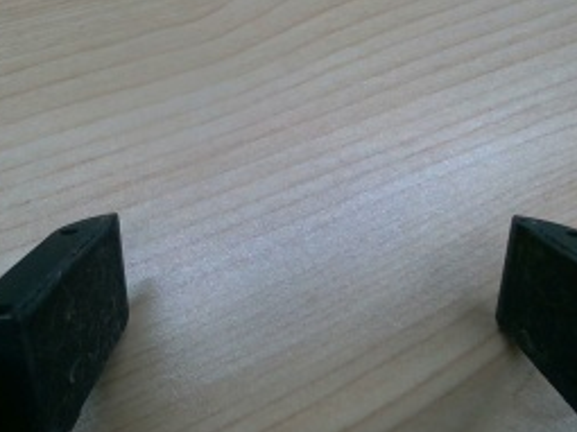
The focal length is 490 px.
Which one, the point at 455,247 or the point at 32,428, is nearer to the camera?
the point at 32,428

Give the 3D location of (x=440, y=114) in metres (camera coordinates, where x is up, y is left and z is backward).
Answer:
(0.027, -0.040, -0.133)

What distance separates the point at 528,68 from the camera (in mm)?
142

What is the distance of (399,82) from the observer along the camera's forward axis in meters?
0.138

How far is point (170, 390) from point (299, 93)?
0.269 ft

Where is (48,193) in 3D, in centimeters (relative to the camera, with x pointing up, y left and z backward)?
(0.5, 5.8, -11.6)

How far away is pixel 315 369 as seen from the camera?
0.327 ft

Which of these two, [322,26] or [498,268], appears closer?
[498,268]

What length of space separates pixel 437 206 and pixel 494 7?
0.076m

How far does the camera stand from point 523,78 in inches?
5.53

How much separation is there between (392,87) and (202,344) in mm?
86

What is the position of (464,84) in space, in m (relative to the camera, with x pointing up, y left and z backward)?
(0.036, -0.049, -0.138)

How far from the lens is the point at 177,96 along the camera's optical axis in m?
0.132

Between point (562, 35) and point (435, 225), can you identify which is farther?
point (562, 35)

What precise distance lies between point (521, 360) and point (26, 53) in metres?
0.149

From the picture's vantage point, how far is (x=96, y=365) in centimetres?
7.8

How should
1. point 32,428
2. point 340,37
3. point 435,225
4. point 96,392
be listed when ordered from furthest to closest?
1. point 340,37
2. point 435,225
3. point 96,392
4. point 32,428

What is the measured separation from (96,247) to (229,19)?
95mm

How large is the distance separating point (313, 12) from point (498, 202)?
7.8 centimetres

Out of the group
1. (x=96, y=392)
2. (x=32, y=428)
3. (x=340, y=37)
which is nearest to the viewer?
(x=32, y=428)

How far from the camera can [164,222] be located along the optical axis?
4.48 inches

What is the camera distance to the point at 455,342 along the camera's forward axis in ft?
0.341

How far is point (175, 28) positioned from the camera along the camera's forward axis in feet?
0.473
